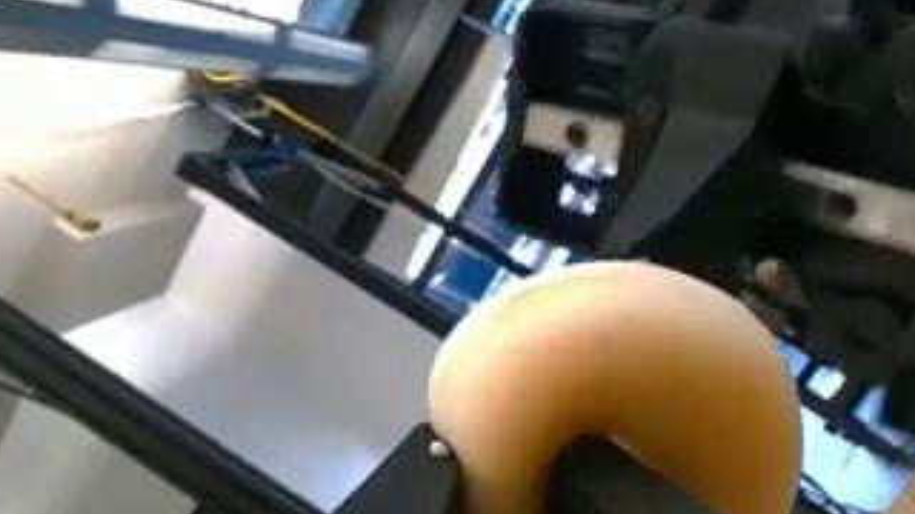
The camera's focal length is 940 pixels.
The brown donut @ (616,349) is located 0.8 inches from the end effector's fingertips.
